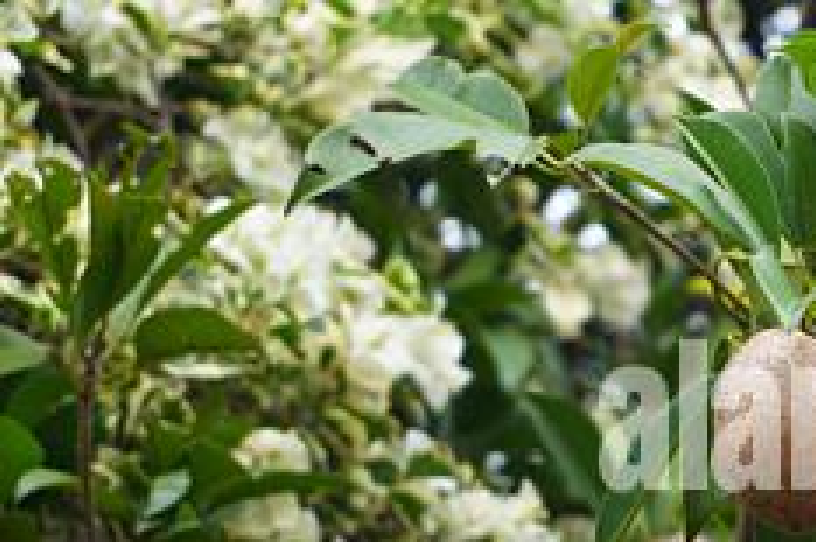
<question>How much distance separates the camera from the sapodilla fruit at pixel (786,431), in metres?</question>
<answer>roughly 1.05 m</answer>
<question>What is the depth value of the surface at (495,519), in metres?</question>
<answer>roughly 1.47 m</answer>
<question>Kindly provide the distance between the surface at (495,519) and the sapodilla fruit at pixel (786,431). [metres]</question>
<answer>roughly 0.44 m</answer>
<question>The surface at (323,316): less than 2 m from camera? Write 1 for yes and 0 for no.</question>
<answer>1</answer>
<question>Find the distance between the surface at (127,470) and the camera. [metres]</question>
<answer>roughly 1.36 m</answer>
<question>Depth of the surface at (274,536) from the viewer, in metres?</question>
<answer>roughly 1.38 m</answer>
